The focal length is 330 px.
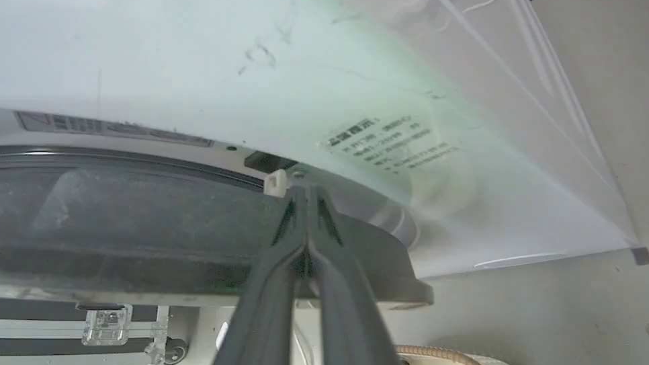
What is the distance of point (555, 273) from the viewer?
1.561 feet

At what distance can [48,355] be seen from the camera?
0.793 m

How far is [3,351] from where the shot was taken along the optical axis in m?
0.732

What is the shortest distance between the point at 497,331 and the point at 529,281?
0.088 metres

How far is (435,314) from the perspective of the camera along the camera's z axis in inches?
22.79

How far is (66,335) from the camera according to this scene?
81.6cm

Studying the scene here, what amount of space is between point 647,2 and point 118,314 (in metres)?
1.298

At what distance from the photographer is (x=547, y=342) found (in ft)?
1.514

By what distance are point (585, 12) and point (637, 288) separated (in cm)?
41.0

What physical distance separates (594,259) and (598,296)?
46mm

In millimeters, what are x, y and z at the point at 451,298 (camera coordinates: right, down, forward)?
(211, 193, 568)

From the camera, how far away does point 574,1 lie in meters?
0.537

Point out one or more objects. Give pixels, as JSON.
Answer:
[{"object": "washing machine door", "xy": [72, 226]}]

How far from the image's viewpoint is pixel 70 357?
82.6cm

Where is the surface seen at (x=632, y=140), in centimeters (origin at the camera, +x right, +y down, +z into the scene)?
(40.6, -5.6, 44.8)
